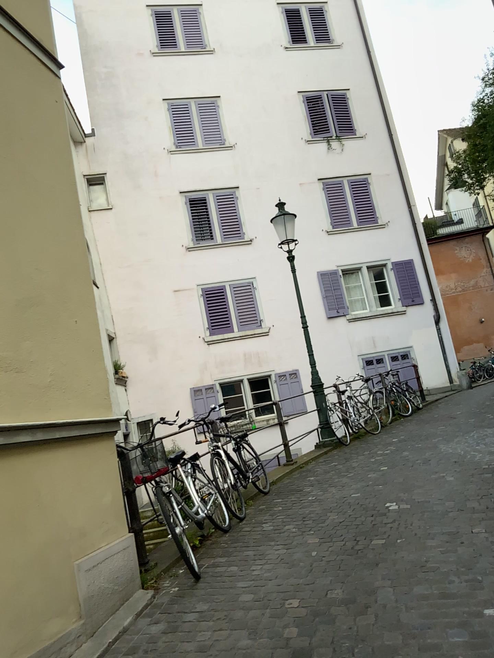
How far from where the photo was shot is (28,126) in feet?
12.6

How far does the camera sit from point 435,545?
3752 millimetres

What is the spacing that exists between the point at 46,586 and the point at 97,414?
4.00 feet

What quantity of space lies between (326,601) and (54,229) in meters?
2.99

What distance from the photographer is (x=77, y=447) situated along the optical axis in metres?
3.56

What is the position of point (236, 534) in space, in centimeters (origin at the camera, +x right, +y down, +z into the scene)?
(-10, 182, 481)

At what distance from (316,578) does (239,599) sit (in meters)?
0.51

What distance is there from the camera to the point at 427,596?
9.98 ft

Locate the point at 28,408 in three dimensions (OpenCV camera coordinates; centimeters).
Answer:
(-126, 47, 316)

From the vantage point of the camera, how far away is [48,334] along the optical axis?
3.50 metres

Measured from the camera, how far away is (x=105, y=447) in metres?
3.90

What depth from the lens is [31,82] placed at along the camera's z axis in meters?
3.98

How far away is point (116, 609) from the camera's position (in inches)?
135

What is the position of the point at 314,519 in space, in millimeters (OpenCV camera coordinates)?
(585, 1705, 4875)

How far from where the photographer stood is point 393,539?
13.0 ft

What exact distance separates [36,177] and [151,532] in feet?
9.76
